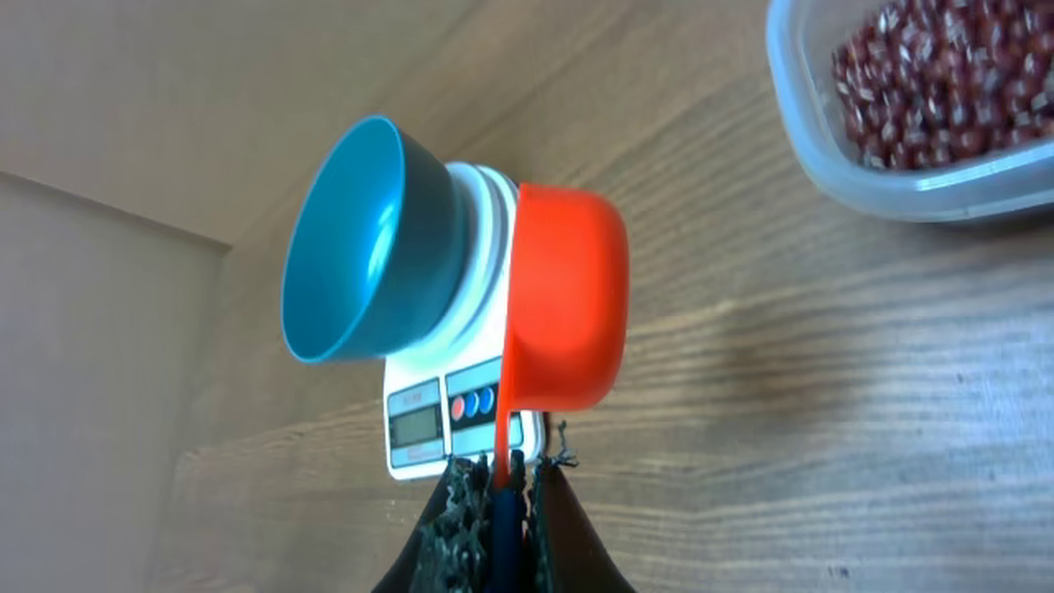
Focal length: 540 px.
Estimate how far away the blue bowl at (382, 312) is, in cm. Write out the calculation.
Actual size ≈ 13.7 cm
Edges: (338, 360), (417, 143)
Size in the image = √((417 - 338)² + (360 - 143)²) = 231 px
Depth = focal length · actual size / size in the image = 540 · 13.7 / 231 = 32.0 cm
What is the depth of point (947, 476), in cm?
17.7
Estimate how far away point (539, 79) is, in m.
0.409
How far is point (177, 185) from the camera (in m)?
0.805
